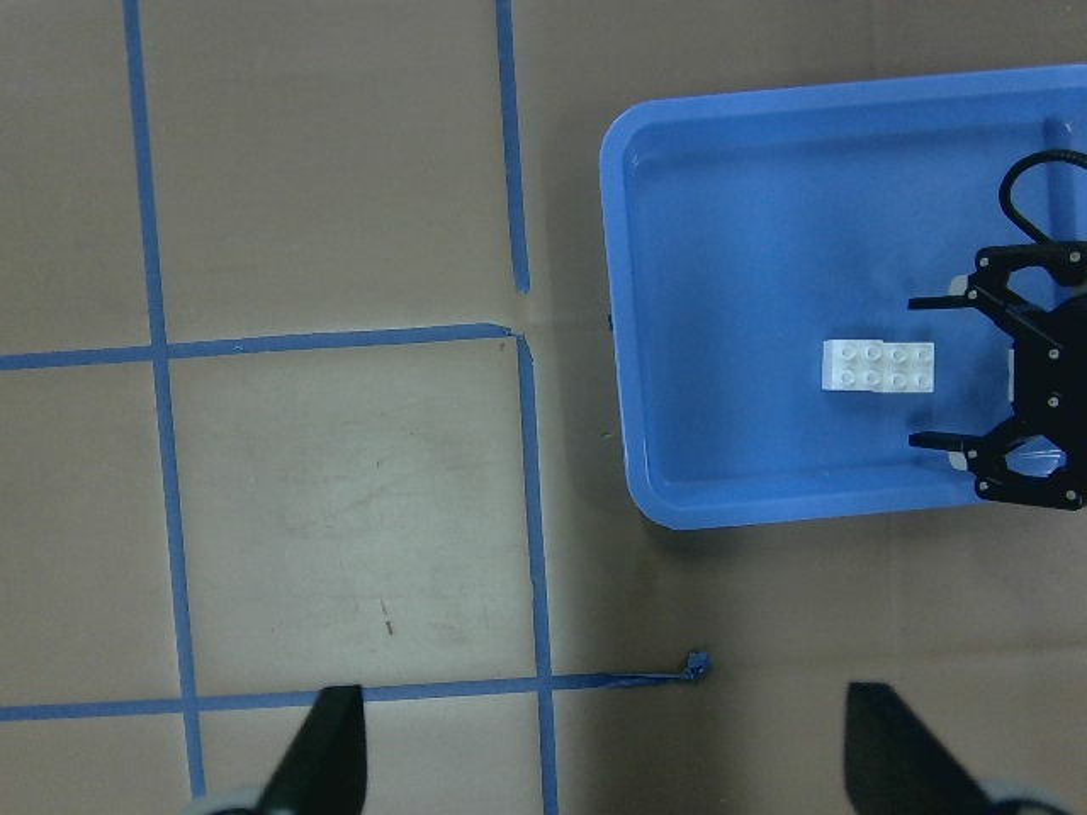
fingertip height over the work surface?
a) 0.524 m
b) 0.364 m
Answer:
b
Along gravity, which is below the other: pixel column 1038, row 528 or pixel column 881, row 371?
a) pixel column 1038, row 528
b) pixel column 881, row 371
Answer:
a
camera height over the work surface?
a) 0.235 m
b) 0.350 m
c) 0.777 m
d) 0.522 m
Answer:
d
